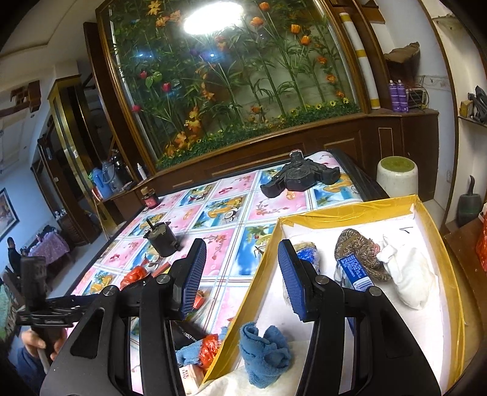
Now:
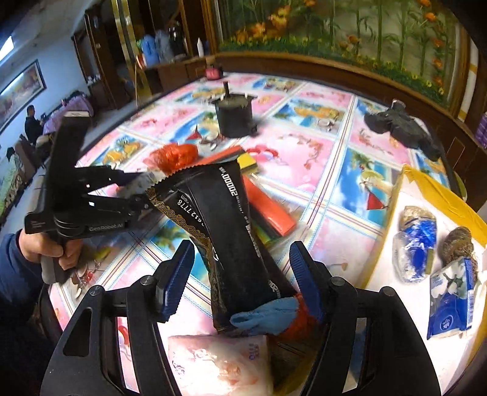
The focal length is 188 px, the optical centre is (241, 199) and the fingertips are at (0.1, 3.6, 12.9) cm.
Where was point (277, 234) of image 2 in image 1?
[192, 308]
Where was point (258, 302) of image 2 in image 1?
[180, 345]
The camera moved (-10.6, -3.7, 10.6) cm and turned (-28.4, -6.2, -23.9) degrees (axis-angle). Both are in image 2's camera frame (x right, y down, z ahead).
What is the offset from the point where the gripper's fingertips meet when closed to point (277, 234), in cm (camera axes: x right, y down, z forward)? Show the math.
Same point in image 1: (192, 308)
Lens distortion: too large to triangulate
Depth ~ 16.7 cm
Right of the camera = (x - centre x) * depth / focal length = (277 - 241) * 16.7 / 188 = 3.2 cm
Down from the camera = (y - centre y) * depth / focal length = (234 - 199) * 16.7 / 188 = 3.1 cm
From the fingertips = (right, down, depth) - fingertips = (3.2, 3.1, 16.7) - (0.1, 3.6, 12.9) = (3.1, -0.5, 3.8) cm
Between the fingers? no
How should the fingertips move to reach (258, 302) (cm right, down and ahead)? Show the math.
Same point in image 1: (180, 345)
Lens distortion: too large to triangulate
Depth ~ 11.7 cm
Right of the camera ~ 1.2 cm
Down from the camera ~ 7.2 cm
From the fingertips = (right, down, depth) - fingertips = (1.2, 7.2, 11.7) - (0.1, 3.6, 12.9) = (1.1, 3.6, -1.2) cm
Between the fingers? no
